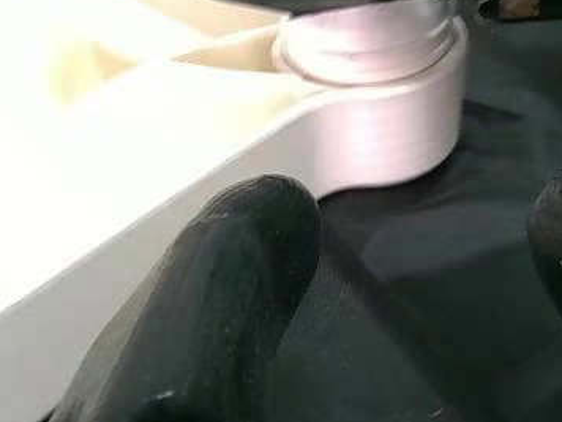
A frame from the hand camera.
How far off is the spot at pixel (494, 199) from whoever took this picture in meters?
Answer: 0.187 meters
Please tell me the depth of the spot at pixel (455, 143) as seen from the camera. I need it in meters.
Answer: 0.203 meters
Now find how far the spot at pixel (460, 234) is from the spot at pixel (494, 199). I need it in meters.
Answer: 0.018 meters
